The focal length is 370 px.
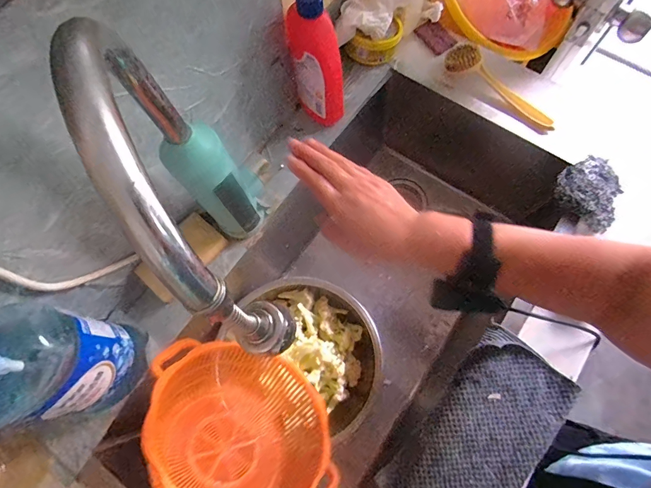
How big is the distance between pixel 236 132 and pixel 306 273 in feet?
1.042

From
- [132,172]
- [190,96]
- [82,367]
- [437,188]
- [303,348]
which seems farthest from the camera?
[437,188]

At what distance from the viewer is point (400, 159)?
30.51 inches

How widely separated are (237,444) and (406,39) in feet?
2.233

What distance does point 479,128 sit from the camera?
0.606 metres

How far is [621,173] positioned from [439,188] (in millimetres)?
2164

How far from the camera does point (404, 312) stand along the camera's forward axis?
27.23 inches

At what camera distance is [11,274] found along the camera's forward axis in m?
0.348

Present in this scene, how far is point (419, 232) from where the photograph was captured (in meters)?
0.362

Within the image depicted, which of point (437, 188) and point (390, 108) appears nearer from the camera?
point (390, 108)

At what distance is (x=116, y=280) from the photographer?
0.501m

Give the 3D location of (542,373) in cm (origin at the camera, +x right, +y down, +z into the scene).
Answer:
(27.4, 16.3, 45.4)

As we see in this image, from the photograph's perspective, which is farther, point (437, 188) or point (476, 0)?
point (437, 188)

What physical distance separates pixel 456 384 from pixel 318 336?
0.257 m

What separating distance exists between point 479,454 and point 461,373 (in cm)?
9.4

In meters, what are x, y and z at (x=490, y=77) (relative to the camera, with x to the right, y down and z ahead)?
(0.265, -0.267, 0.579)

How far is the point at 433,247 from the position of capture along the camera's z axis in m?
0.363

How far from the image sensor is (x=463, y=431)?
17.59 inches

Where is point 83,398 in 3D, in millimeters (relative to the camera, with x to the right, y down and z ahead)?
(-252, 161, 401)

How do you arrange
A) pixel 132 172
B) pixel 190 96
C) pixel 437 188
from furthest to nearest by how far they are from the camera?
pixel 437 188
pixel 190 96
pixel 132 172

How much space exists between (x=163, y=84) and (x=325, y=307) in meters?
0.406

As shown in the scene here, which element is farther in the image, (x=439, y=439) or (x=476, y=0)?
(x=476, y=0)

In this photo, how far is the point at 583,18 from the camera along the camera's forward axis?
55.1 cm
